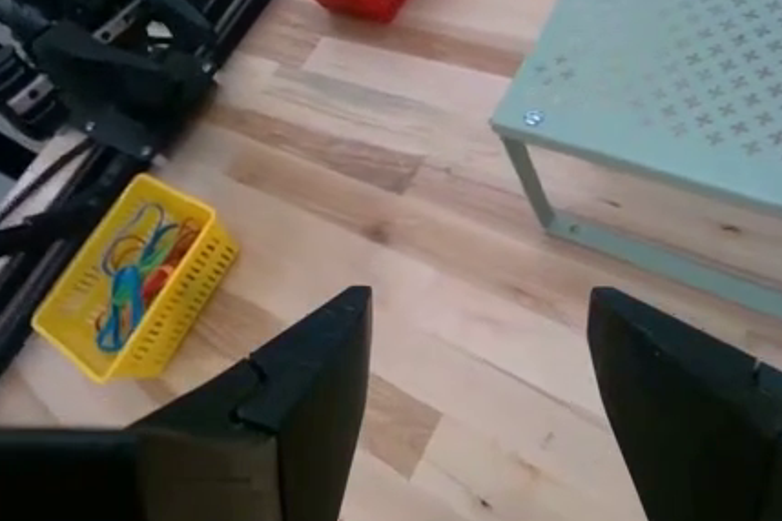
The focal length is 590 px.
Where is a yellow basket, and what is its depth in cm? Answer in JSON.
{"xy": [73, 305], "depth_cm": 50.2}
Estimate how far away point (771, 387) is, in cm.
6.7
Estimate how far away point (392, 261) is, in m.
0.460
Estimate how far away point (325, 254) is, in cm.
48.5
